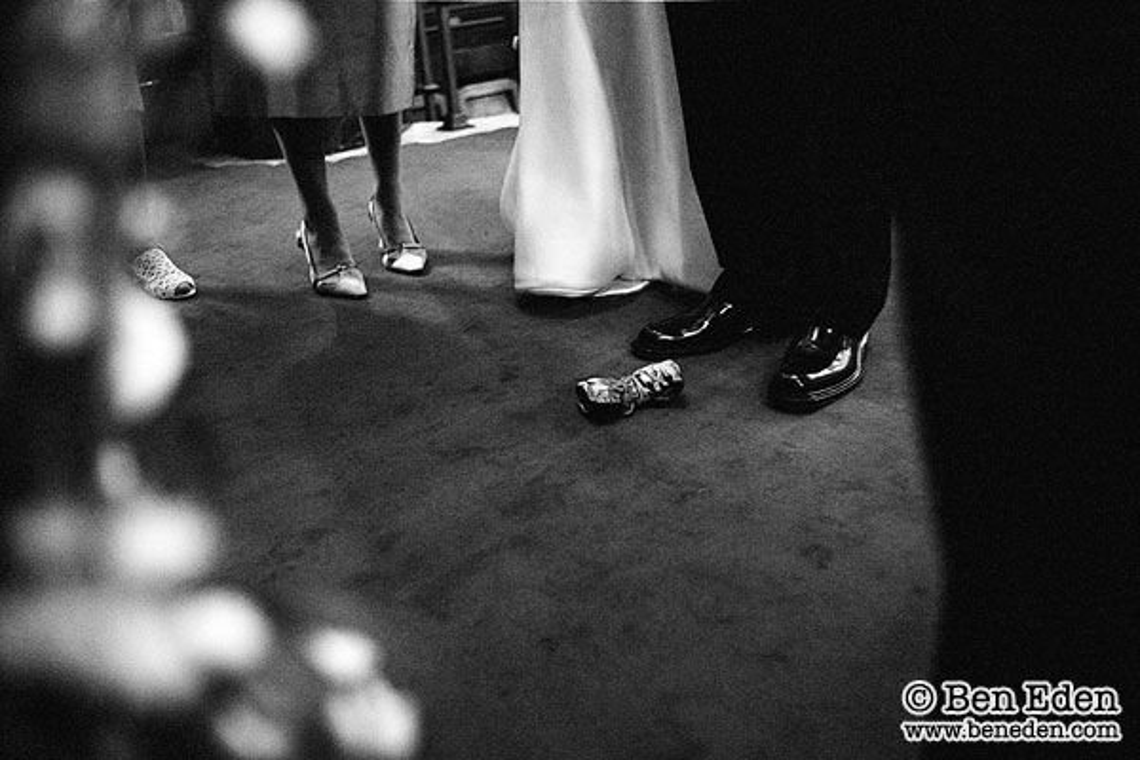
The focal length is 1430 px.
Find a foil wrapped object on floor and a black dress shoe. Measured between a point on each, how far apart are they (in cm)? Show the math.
Foil wrapped object on floor: at (629, 390), depth ≈ 260.0 cm
Black dress shoe: at (692, 331), depth ≈ 282.7 cm
Offset in the image plane ≈ 17.6 cm
Depth offset = 282.7 − 260.0 = 22.7 cm
Distance = √(offset in the image plane² + depth offset²) = √(17.6² + 22.7²) = 28.7 cm
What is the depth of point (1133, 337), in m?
1.385
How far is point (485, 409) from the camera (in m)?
2.681
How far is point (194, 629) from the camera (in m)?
2.135
